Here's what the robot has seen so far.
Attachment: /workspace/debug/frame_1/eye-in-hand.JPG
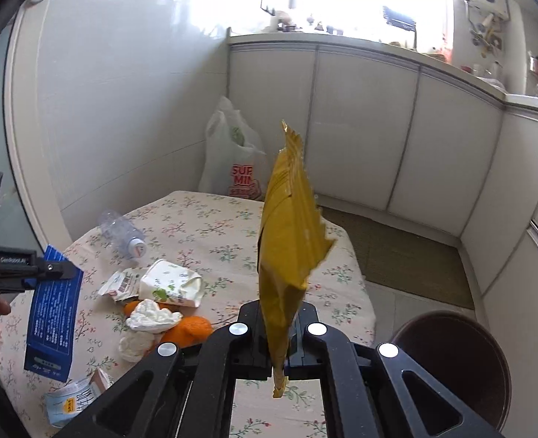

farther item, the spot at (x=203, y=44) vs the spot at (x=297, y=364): The spot at (x=203, y=44)
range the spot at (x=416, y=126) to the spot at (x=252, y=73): 70.9 cm
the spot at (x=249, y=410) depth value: 18.1 cm
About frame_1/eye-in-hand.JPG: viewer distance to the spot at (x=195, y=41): 63.9 cm
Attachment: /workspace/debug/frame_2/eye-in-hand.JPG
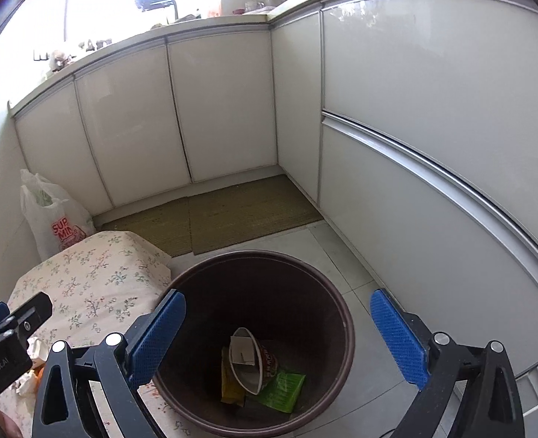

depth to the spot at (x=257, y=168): 104.1 cm
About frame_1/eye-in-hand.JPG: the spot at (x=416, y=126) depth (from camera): 68.5 cm
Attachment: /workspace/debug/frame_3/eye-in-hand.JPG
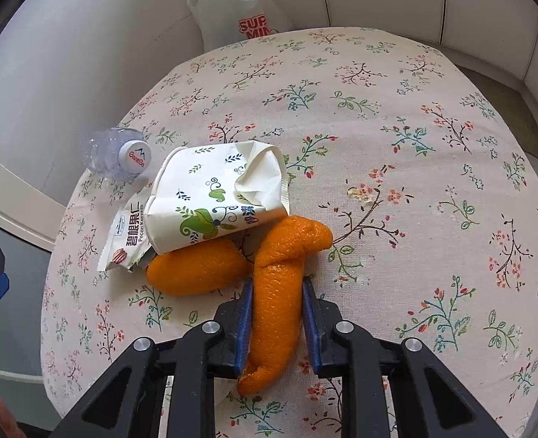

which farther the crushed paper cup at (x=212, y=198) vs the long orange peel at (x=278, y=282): The crushed paper cup
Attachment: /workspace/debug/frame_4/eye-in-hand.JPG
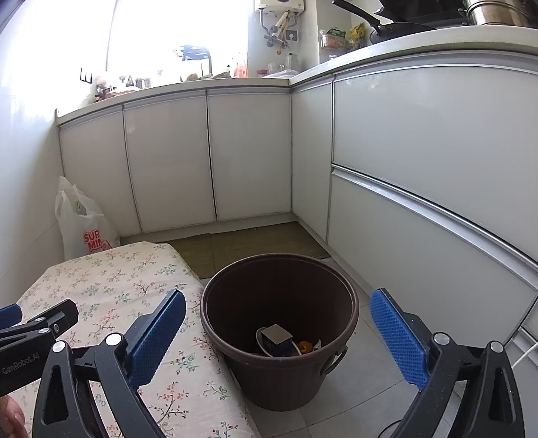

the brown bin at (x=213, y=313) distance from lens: 36.5 cm
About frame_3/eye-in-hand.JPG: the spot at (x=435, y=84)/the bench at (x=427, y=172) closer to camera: The bench at (x=427, y=172)
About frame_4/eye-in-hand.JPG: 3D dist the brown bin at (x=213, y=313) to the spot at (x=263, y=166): 85.3 cm
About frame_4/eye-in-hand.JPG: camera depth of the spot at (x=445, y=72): 26.6 cm
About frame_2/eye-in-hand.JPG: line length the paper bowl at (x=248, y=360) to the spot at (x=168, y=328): 32.7 cm
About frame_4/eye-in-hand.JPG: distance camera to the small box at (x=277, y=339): 43.8 cm
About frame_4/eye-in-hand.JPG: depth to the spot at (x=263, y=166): 110.5 cm
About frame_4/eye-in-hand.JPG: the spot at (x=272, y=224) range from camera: 125.4 cm
